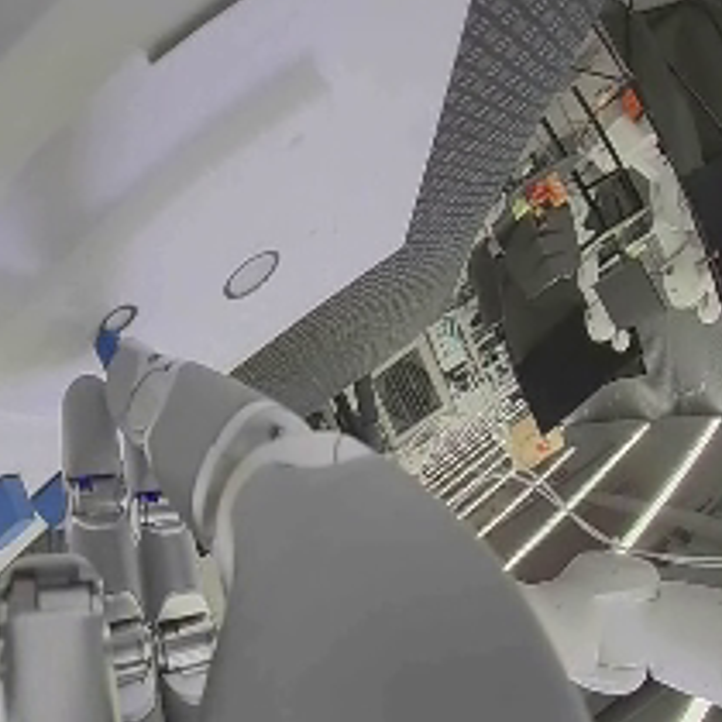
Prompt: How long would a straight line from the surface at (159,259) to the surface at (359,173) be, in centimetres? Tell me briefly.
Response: Going straight from the surface at (159,259) to the surface at (359,173) covers 6.8 centimetres.

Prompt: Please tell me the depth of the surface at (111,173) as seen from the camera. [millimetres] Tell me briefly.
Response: The z-distance from the camera to the surface at (111,173) is 82 millimetres.

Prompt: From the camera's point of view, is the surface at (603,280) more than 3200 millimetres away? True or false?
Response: False.

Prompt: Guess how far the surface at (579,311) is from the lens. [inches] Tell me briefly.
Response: The distance from the camera to the surface at (579,311) is 110.3 inches.

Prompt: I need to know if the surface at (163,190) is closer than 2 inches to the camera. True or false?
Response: False.

